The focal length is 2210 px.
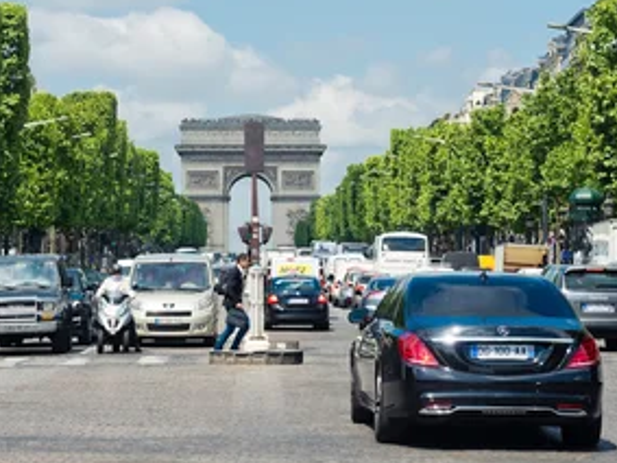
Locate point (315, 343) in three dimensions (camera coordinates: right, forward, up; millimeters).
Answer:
(132, 45805, -2322)

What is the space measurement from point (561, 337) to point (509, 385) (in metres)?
0.58

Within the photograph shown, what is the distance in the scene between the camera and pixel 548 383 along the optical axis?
1728 centimetres

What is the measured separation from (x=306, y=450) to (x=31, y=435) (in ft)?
9.12

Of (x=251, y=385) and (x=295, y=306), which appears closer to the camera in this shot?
(x=251, y=385)

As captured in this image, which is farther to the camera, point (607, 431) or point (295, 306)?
point (295, 306)

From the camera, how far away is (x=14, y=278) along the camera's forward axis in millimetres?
40068

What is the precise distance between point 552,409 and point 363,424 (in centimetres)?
344

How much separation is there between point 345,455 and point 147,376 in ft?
43.6

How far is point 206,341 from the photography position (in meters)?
45.1

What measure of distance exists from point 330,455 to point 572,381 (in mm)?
2006

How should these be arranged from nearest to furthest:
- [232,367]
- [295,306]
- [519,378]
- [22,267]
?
1. [519,378]
2. [232,367]
3. [22,267]
4. [295,306]

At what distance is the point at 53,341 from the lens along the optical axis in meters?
40.6

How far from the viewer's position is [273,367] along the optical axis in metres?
33.0

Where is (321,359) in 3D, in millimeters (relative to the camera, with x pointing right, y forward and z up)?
(214, 36725, -2114)

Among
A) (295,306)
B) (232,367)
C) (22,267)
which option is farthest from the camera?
(295,306)

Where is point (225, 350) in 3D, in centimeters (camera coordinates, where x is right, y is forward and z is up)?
(-128, 3413, -184)

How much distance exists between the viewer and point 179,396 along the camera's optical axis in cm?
2493

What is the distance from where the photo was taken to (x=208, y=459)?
53.5 ft

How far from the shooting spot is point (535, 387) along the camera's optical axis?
56.7 ft

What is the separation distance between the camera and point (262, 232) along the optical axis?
39998 mm

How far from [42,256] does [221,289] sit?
733 centimetres
